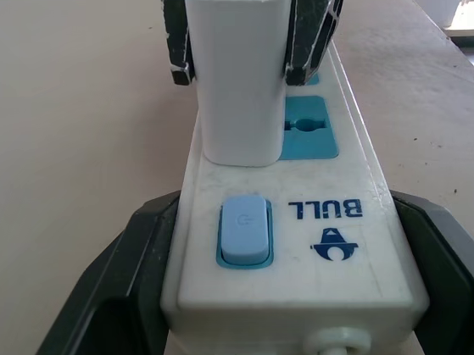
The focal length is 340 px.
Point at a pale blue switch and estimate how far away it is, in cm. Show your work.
Position in the image: (245, 228)
Edge pixels: (221, 230), (268, 230)
Span in the image = 268 - 221 = 47 px
Real span ≈ 1.1 cm
Distance from the camera = focal length × real span / span in the image = 340 × 1.1 / 47 = 8.0 cm
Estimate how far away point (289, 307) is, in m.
0.069
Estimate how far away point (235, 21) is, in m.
0.069
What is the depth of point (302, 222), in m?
0.083
